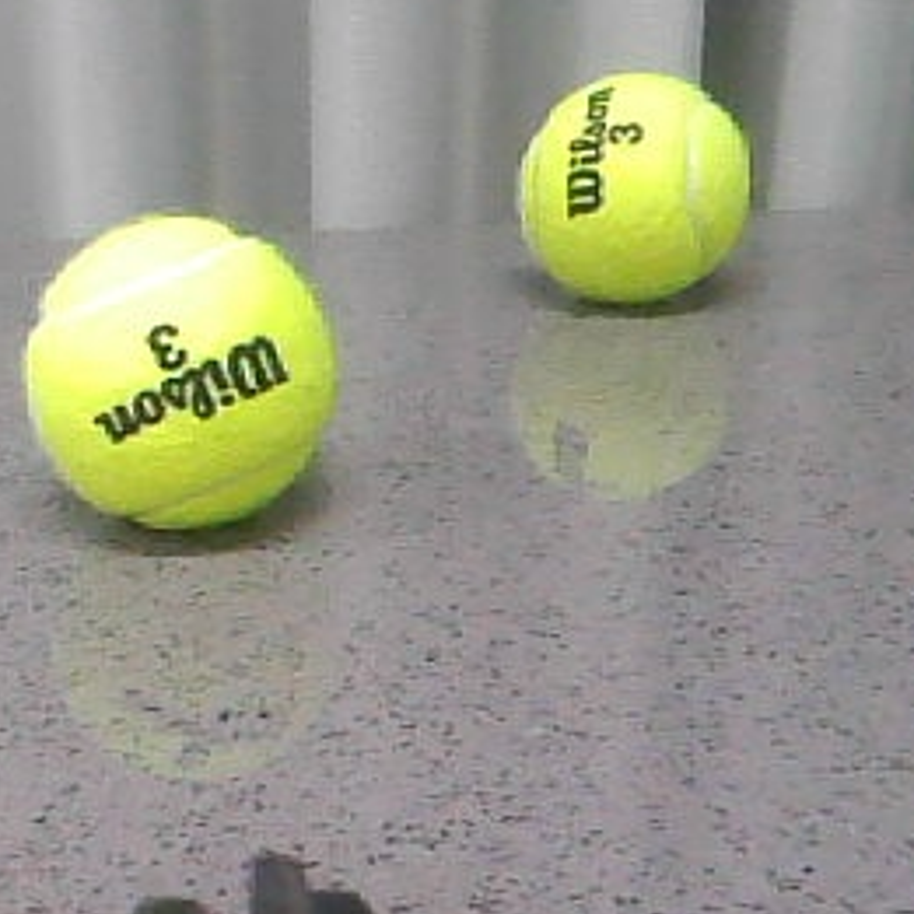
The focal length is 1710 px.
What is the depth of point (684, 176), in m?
0.499
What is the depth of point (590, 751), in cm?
29.4
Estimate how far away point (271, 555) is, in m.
0.377
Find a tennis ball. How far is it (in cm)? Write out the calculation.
Location: (180, 344)
Edge pixels: (180, 218), (180, 527)
Apparent size = 527 - 218 = 309 px
Real size: about 6.6 cm
Depth = focal length * real size / apparent size = 1710 * 6.6 / 309 = 36.5 cm
